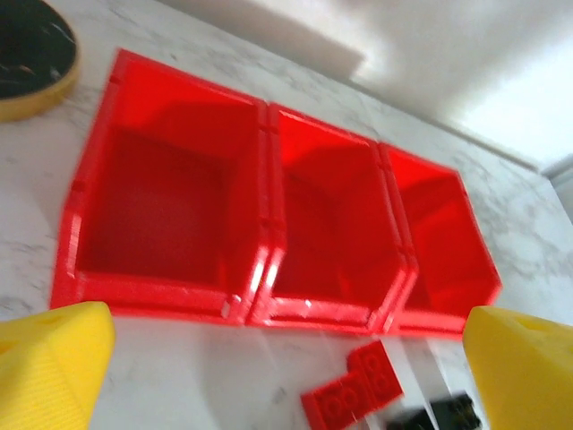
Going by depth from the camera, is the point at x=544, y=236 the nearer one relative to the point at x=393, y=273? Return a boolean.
False
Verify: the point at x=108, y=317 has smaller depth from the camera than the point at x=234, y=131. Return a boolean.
True
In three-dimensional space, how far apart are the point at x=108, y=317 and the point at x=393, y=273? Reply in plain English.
About 23.2 cm, straight-line.
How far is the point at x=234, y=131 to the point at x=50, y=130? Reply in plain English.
Just about 14.9 cm.
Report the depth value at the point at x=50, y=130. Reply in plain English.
Estimated at 28.3 cm.
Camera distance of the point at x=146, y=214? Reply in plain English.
I'd say 28.4 cm.
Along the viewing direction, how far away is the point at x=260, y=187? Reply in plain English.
Roughly 25.0 cm from the viewpoint.
